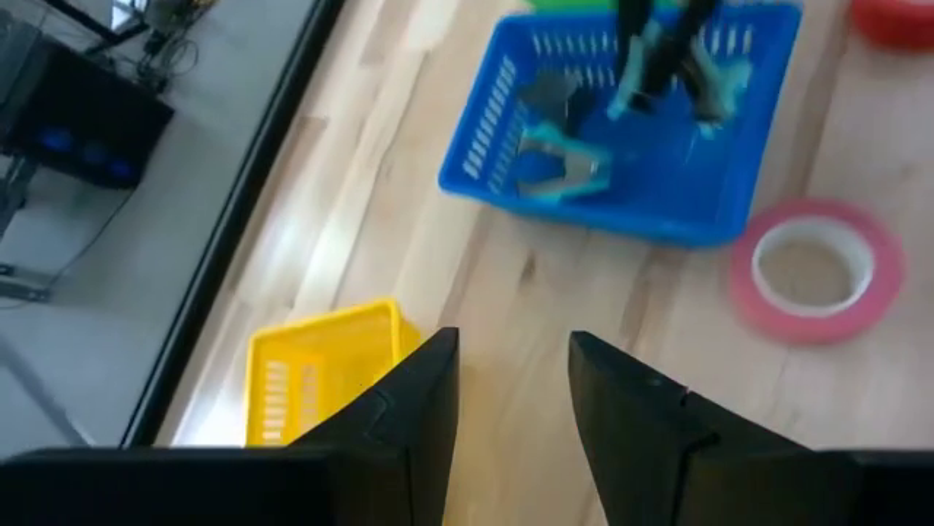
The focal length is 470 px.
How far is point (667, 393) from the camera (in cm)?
7.3
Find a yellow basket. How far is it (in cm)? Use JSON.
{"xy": [318, 358], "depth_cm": 32.4}
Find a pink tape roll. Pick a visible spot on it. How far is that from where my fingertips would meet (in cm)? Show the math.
Where the fingertips would meet: at (515, 351), depth ≈ 11.0 cm
Pink tape roll: at (825, 221), depth ≈ 20.6 cm
Ahead = object depth - fingertip depth = 20.6 - 11.0 = 9.6 cm
Right of the fingertips ≈ 14.6 cm
Down from the fingertips ≈ -4.0 cm
Straight-line distance = √(ahead² + right² + down²) = √(9.6² + 14.6² + (-4.0)²) = 17.9 cm
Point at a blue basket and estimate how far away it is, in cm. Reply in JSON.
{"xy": [676, 199], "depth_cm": 26.0}
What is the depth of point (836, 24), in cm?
25.0
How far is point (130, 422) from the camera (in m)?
0.40
